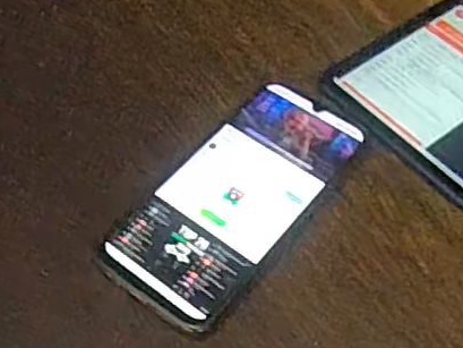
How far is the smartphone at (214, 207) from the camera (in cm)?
38.8
